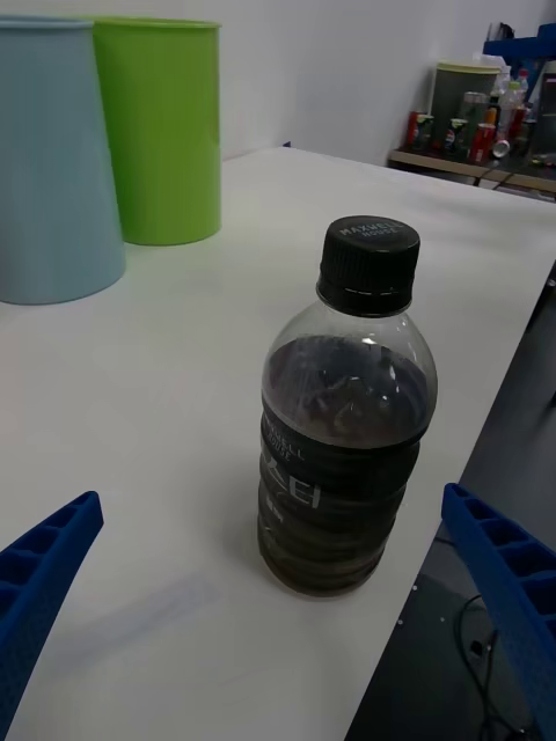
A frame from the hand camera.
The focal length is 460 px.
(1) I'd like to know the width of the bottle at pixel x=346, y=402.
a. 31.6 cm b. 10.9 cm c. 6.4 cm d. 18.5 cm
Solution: c.
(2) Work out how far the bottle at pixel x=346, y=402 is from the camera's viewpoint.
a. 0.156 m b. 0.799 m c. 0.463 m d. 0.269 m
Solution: a.
